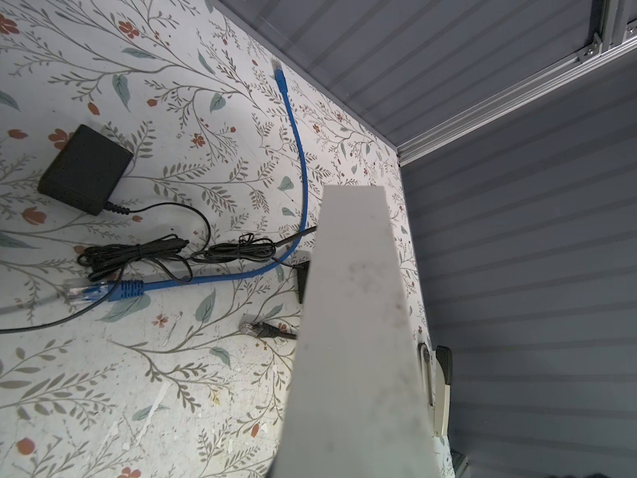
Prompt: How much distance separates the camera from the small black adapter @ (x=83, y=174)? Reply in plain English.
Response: The depth is 195 millimetres.

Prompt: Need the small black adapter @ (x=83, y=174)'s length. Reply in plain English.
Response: I'd guess 53 millimetres.

